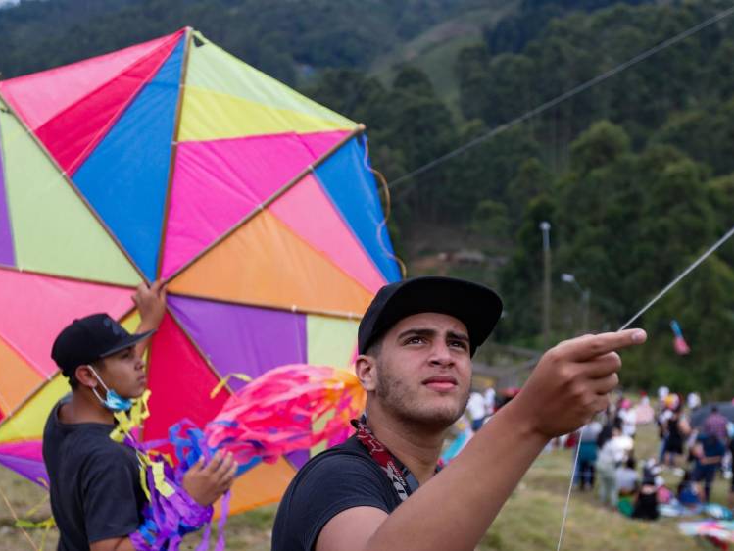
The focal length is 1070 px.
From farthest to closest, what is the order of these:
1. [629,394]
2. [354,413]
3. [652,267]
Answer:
[652,267] > [629,394] > [354,413]

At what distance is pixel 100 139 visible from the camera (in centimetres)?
581

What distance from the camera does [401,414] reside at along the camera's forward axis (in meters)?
2.30

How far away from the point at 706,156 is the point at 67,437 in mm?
74516

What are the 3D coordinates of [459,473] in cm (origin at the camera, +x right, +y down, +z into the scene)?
(15, 32, 171)

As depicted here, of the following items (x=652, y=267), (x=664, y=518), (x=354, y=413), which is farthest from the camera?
(x=652, y=267)

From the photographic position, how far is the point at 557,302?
192 ft

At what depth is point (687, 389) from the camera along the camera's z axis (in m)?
44.7

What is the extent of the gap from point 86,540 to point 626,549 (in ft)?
26.2

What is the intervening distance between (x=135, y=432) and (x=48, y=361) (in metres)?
1.10

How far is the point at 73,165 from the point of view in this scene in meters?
5.75

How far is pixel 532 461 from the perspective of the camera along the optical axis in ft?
5.68

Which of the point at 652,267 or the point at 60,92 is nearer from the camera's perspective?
the point at 60,92

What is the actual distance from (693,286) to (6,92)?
45607mm

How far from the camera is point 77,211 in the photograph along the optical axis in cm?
569

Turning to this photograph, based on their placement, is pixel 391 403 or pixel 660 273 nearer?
pixel 391 403

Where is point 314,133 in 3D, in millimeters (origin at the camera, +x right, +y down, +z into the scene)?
(-308, -825, 6198)

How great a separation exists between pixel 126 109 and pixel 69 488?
9.53ft

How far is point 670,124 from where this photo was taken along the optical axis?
7657cm

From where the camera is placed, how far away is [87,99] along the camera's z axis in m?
5.95

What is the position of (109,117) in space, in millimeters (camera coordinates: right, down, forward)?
(-1423, -874, 5852)

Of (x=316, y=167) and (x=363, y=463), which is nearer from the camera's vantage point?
(x=363, y=463)

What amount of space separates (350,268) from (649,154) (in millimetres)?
58852
